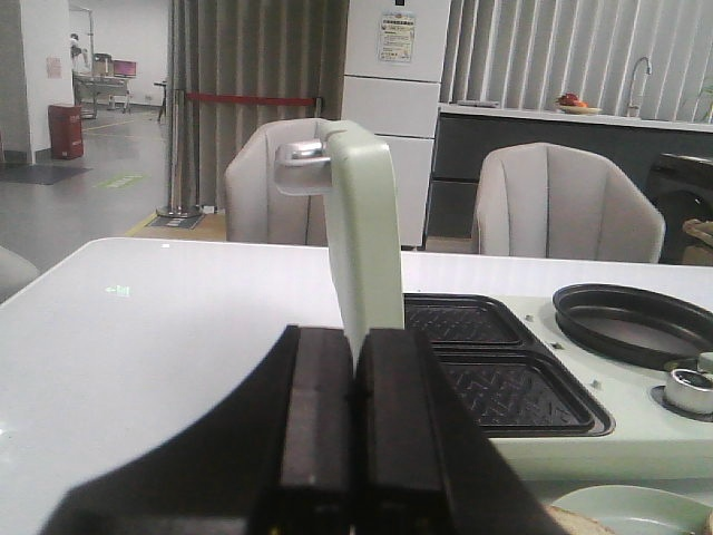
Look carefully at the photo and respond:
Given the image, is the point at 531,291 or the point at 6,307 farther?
the point at 531,291

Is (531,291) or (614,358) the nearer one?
(614,358)

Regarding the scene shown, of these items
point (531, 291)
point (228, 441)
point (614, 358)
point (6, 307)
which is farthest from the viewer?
point (531, 291)

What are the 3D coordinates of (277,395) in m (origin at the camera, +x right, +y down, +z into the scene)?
(-0.013, 0.025, 0.088)

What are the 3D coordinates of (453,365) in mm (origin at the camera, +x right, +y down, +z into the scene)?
(82, 103, 463)

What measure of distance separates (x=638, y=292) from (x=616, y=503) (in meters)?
0.305

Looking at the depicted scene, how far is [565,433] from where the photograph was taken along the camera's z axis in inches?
14.64

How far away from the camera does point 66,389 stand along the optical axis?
1.579 feet

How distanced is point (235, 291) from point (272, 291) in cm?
4.8

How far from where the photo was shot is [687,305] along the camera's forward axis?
22.94 inches

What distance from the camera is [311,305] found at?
2.286ft

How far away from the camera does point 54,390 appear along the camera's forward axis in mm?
480

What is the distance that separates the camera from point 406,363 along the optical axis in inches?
3.90

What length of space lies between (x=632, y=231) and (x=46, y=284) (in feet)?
4.153

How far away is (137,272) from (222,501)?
0.761m

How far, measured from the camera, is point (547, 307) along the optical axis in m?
0.585

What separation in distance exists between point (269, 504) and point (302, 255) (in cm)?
83.1

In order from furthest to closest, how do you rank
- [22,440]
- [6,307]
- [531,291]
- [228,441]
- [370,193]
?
[531,291] → [6,307] → [22,440] → [370,193] → [228,441]

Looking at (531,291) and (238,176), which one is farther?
(238,176)

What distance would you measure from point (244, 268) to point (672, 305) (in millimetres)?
553

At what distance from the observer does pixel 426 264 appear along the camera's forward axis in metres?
0.896

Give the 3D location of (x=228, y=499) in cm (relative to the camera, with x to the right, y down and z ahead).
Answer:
(-1.4, 2.9, 6.2)

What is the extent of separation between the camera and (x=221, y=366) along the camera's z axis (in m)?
0.539
